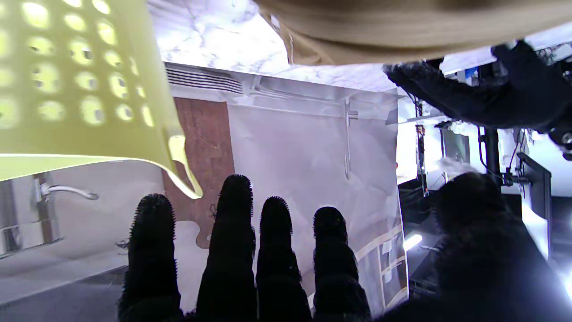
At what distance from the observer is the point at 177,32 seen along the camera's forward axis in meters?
0.337

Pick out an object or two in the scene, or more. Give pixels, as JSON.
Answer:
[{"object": "basket", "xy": [75, 89]}]

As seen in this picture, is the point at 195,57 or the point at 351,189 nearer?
the point at 195,57

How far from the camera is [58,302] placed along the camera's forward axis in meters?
0.333

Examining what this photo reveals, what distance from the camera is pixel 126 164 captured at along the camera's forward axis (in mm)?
409

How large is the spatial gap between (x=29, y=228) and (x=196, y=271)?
26.1 cm

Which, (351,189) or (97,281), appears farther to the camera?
(351,189)

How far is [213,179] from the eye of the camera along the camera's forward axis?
51.6 centimetres

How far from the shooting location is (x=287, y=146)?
687mm

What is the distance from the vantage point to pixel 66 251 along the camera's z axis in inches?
13.64

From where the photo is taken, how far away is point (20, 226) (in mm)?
320

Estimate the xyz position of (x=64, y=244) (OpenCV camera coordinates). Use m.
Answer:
(-0.310, 0.115, 0.346)

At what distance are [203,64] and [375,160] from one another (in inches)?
32.34

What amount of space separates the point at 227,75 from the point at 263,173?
0.807ft

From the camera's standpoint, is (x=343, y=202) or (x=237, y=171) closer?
(x=237, y=171)

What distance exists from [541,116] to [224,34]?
0.392 metres

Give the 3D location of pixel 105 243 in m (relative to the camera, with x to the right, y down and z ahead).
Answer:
(-0.271, 0.125, 0.378)

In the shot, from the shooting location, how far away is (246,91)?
1.952 ft
